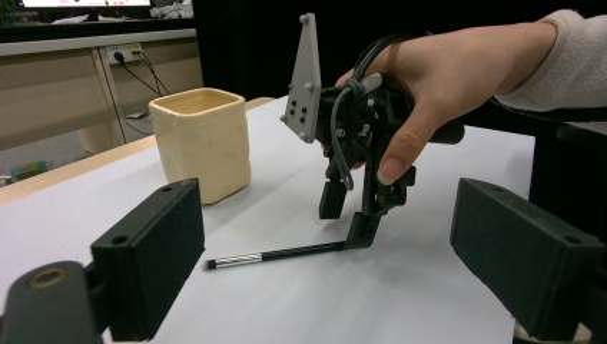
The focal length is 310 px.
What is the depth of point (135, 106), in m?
1.65
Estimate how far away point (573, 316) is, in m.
0.07
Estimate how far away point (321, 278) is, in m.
0.27
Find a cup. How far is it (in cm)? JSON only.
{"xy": [202, 151], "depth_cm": 31.4}
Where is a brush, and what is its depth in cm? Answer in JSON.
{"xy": [277, 252], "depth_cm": 28.5}
